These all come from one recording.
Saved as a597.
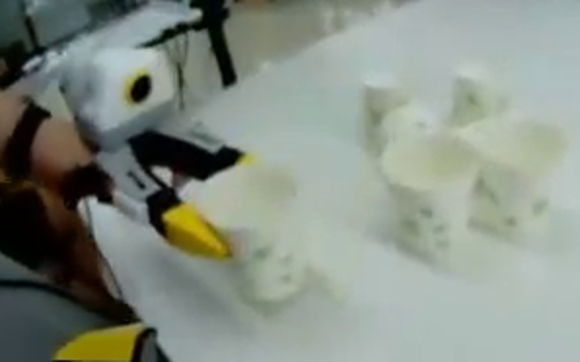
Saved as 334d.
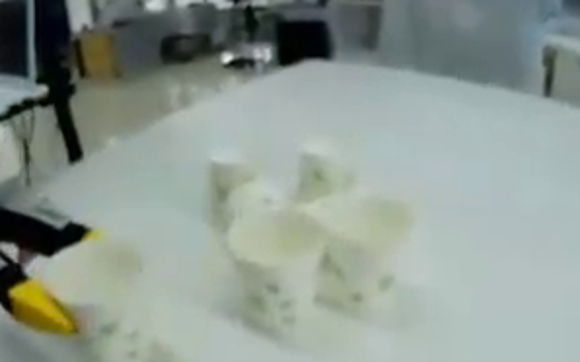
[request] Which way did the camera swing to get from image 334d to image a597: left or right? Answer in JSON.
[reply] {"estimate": "left"}
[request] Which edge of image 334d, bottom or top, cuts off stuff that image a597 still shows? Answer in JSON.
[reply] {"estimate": "bottom"}
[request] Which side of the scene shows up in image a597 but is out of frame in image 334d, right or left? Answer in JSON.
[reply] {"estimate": "left"}
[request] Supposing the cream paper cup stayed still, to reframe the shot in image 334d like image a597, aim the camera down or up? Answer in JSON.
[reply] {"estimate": "down"}
